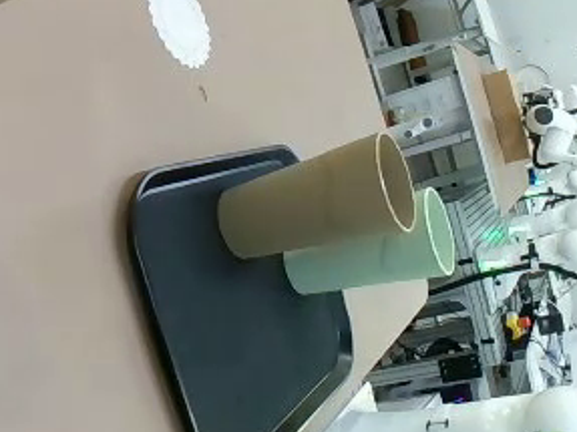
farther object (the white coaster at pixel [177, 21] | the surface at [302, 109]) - The surface at [302, 109]
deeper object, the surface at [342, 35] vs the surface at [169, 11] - The surface at [342, 35]
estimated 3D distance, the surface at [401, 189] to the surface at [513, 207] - 87 in
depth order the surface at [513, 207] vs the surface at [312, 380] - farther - The surface at [513, 207]
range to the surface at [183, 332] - 22 in
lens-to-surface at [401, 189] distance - 25 in
